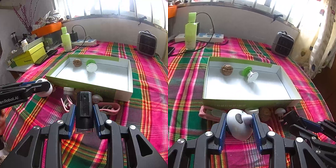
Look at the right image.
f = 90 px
Width of the walnut at (227, 69) greater than 0.05 m? No
Which is closer: the walnut at (227, 69), the open green box at (252, 101)? The open green box
